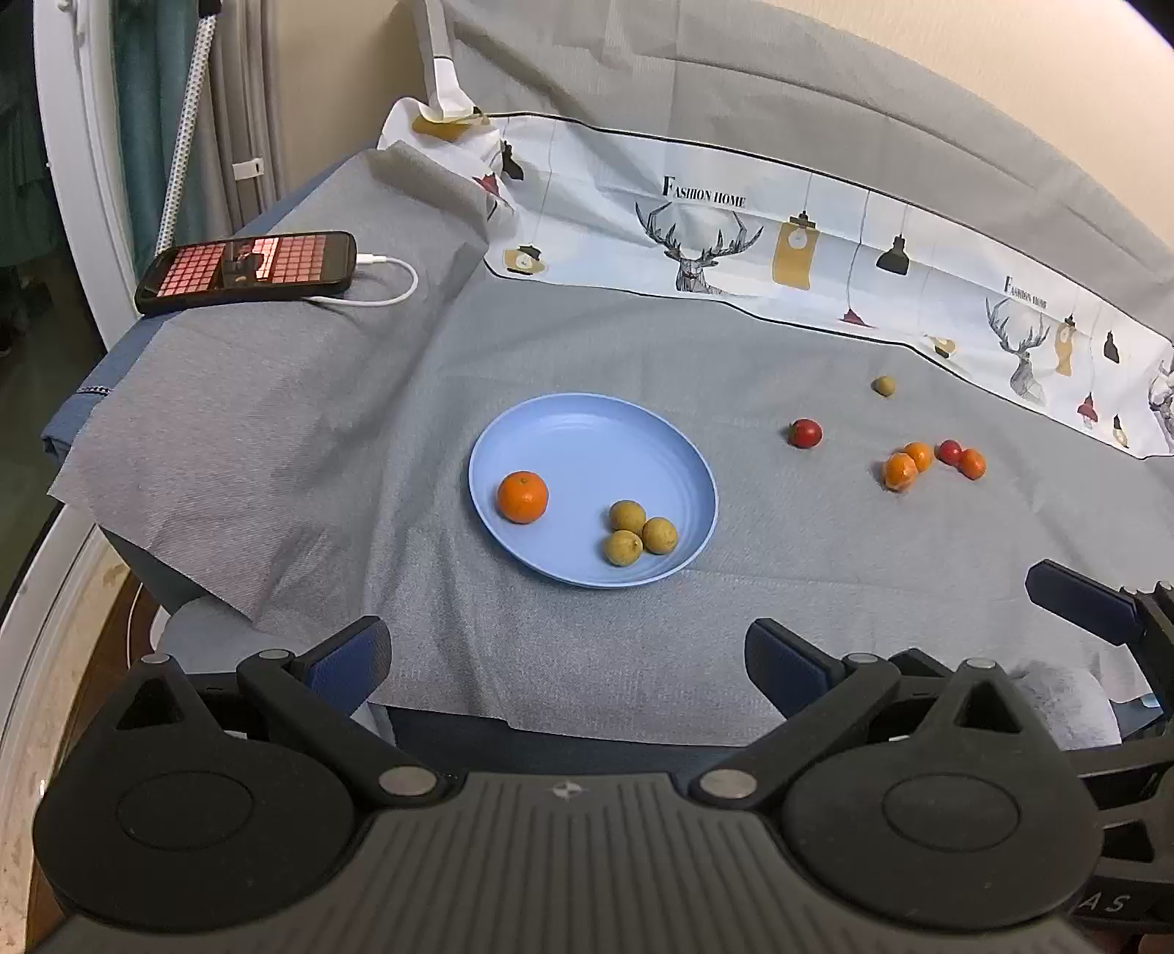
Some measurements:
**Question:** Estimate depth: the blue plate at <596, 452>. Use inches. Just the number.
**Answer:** 18.3

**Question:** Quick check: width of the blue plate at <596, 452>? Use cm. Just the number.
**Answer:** 19.5

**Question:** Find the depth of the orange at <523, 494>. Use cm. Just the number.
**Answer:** 39.5

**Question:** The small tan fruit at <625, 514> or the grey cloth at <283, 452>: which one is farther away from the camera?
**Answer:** small tan fruit

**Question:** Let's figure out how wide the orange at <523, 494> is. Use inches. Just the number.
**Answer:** 1.5

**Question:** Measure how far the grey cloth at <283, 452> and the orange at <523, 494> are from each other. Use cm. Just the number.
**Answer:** 17.7

